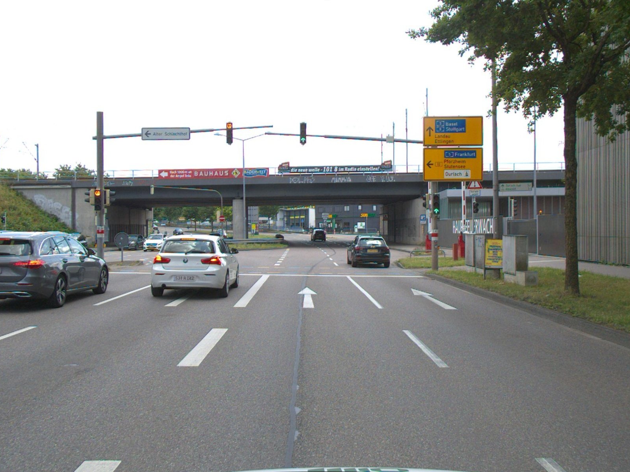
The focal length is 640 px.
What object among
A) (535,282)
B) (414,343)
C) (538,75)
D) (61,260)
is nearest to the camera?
(414,343)

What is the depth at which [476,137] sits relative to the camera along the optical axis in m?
26.5

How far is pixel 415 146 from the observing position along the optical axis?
87.2 ft

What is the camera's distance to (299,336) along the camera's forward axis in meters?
9.58

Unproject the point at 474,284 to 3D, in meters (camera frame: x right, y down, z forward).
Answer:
(4.47, 1.30, 17.73)

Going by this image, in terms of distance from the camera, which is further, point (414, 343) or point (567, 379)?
point (414, 343)

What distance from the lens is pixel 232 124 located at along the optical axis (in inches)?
1031

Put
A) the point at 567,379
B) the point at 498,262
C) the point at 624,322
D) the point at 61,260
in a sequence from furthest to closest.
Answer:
1. the point at 498,262
2. the point at 61,260
3. the point at 624,322
4. the point at 567,379

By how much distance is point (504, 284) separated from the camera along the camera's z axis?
1701cm

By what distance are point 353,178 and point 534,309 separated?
54137 millimetres

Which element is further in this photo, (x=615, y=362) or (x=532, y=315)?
(x=532, y=315)

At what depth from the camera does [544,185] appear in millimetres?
66635

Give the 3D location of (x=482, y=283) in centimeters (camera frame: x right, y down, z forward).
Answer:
(493, 131, 1859)

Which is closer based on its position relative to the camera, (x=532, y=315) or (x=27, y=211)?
(x=532, y=315)

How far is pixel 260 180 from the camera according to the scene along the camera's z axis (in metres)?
67.3

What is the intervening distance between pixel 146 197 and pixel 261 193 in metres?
13.0

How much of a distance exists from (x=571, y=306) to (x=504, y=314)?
1.27 m

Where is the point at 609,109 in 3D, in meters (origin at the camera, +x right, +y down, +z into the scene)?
(8.38, -3.44, 17.94)

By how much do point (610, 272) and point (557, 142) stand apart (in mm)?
9395

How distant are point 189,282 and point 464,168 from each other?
1568 centimetres

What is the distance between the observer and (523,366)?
24.5ft

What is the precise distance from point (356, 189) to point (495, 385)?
6246 centimetres

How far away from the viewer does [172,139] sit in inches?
1043
